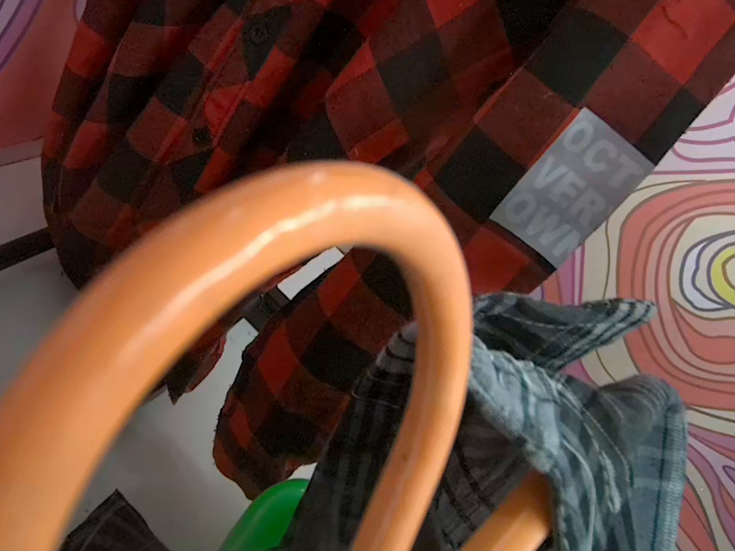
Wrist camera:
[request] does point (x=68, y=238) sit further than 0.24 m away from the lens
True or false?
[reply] true
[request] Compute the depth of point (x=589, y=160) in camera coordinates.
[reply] 0.291 m
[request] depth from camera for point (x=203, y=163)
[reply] 0.386 m
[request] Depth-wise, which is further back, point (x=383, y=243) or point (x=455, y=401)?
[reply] point (x=455, y=401)
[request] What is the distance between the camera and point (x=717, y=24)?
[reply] 0.259 m
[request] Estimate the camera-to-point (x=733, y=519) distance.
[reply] 0.820 m
